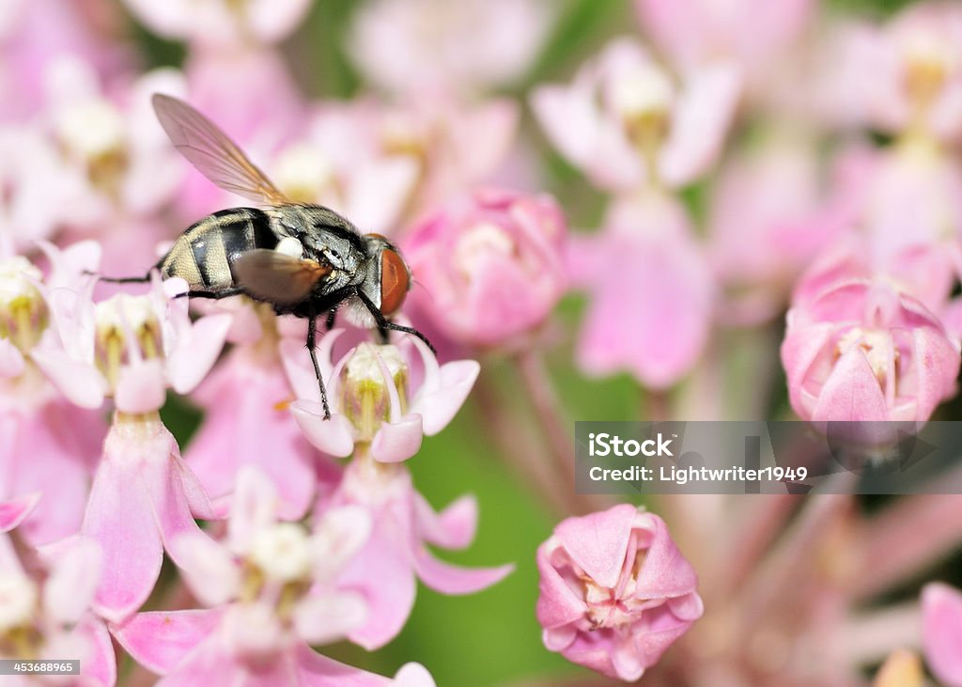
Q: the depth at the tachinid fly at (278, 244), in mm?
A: approx. 58 millimetres
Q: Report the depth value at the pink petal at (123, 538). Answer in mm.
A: approx. 55 millimetres
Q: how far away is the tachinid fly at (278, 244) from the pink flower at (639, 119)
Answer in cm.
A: approx. 1.6 centimetres
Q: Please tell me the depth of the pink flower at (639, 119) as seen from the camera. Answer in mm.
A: approx. 69 millimetres
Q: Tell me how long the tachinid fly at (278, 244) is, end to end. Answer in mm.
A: approx. 10 millimetres
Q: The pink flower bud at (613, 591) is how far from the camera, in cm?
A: approx. 5.3 centimetres
